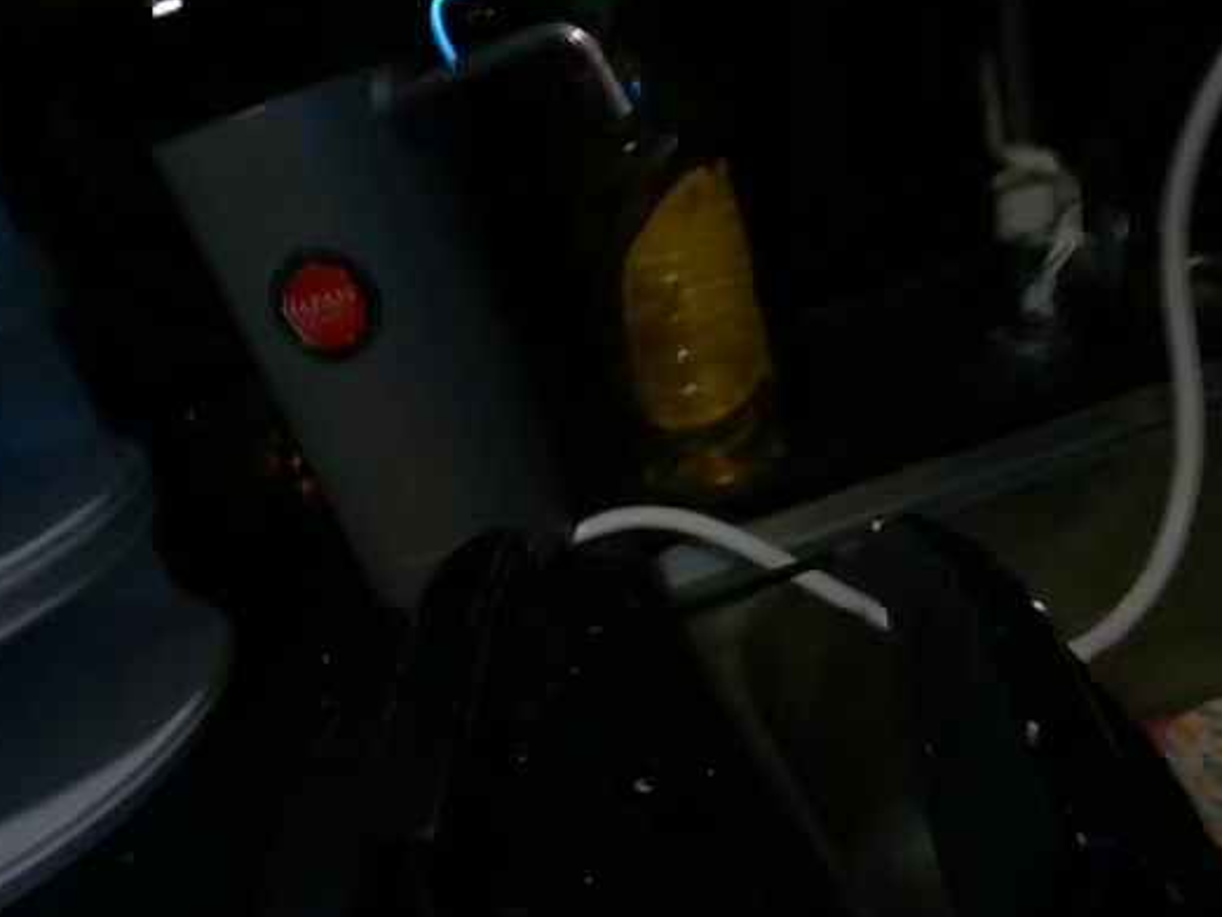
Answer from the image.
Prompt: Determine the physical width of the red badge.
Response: About 3.6 cm

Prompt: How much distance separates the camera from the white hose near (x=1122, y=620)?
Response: About 46.6 cm

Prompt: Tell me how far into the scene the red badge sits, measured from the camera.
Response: About 37.7 cm

